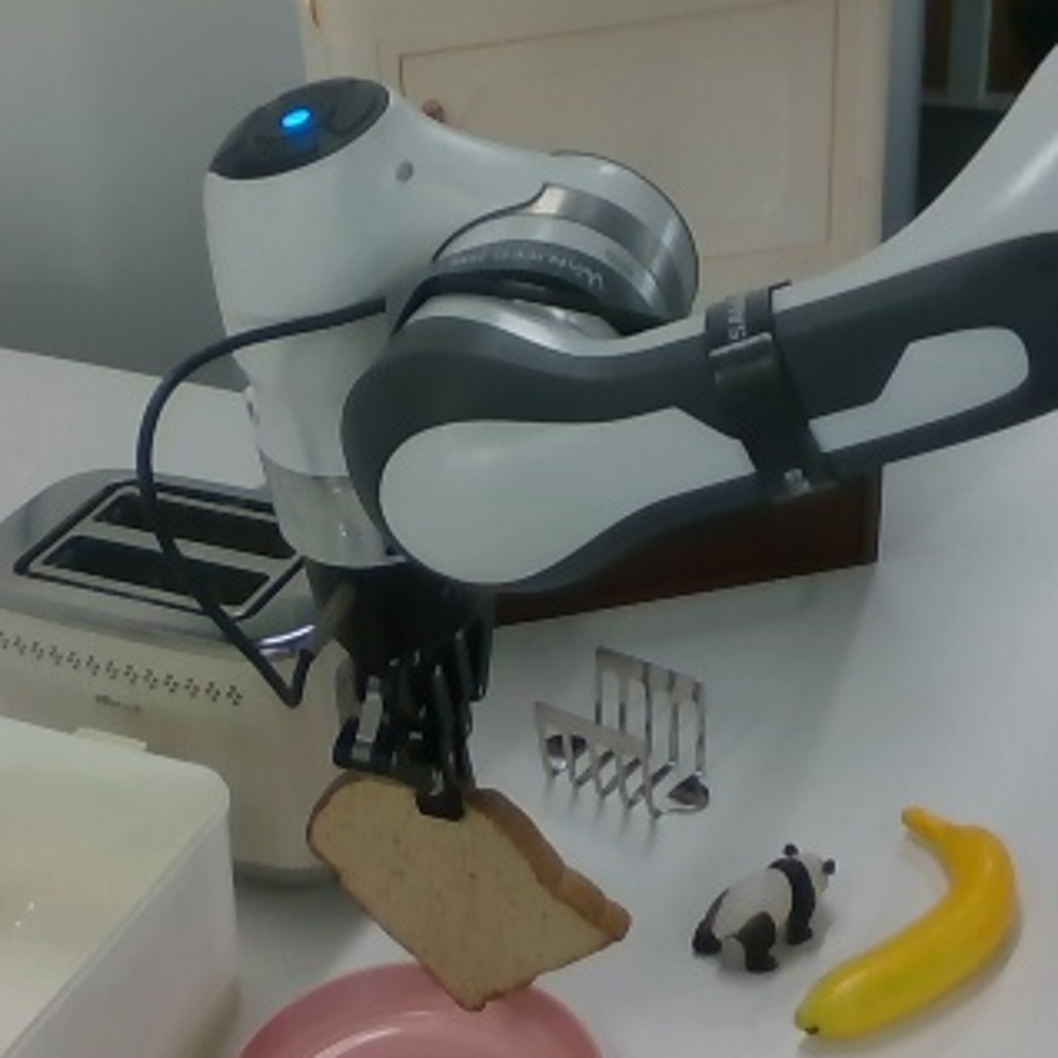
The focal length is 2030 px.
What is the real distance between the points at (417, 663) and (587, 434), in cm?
25.6
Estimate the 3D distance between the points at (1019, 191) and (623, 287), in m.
0.144
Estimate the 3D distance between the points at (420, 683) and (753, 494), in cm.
26.7
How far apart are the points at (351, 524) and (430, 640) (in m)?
0.076
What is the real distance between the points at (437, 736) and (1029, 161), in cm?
39.8
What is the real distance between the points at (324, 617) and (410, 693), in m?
0.051
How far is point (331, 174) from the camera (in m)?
0.702
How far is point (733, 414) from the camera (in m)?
0.623
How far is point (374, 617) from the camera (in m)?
0.835
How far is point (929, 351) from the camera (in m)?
0.600
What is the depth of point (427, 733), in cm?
90.2
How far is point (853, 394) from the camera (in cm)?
61.2
